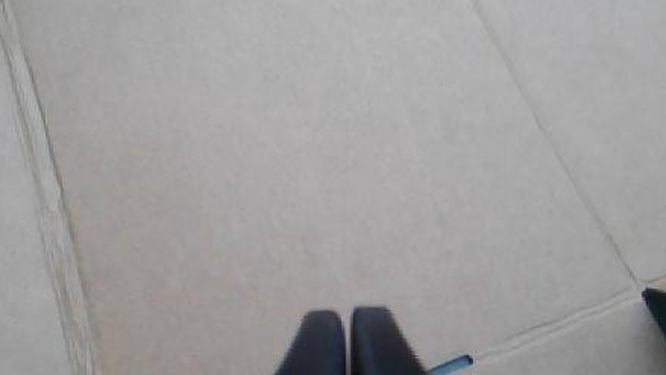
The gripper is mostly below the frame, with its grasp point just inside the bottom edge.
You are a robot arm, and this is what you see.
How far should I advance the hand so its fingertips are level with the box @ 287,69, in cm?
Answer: 18.9 centimeters along the approach axis.
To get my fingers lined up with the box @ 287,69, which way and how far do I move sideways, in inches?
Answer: From here, 0.8 inches left.
